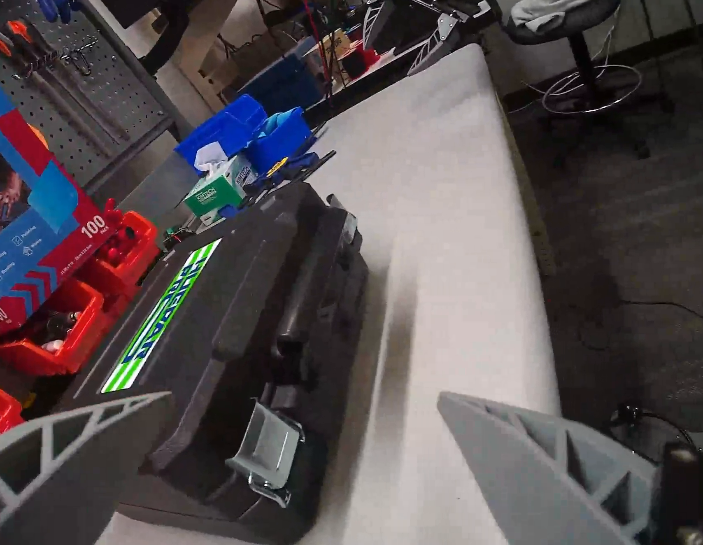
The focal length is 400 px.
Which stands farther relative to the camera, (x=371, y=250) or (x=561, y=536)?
(x=371, y=250)

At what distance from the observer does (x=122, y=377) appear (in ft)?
0.802

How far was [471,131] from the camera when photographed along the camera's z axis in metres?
0.491

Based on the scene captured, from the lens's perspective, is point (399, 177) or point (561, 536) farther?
point (399, 177)

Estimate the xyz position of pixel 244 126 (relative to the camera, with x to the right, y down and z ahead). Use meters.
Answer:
(-0.207, -0.292, 0.775)

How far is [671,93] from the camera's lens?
5.673ft

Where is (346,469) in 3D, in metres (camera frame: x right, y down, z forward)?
(-0.001, 0.123, 0.241)

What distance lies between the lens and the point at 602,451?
7.0 cm

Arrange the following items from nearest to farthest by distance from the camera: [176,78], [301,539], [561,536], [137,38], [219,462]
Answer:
[561,536] → [219,462] → [301,539] → [137,38] → [176,78]

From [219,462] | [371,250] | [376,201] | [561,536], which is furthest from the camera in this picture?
[376,201]

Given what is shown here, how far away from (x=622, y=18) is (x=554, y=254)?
5.147ft

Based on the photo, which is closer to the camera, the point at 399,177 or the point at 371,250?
the point at 371,250

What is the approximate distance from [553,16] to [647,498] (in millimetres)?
1817

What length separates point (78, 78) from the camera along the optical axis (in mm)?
682

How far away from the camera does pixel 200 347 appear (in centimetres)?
21.7

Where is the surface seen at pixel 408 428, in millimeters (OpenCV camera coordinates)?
(37, 95, 243)

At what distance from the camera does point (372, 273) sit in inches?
15.09

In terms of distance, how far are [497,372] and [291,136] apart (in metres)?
0.684

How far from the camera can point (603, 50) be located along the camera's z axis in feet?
6.743

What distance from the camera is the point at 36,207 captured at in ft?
1.315

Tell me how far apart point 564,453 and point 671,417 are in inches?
42.82

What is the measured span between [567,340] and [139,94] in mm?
1286

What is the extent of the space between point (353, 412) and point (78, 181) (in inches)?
26.26
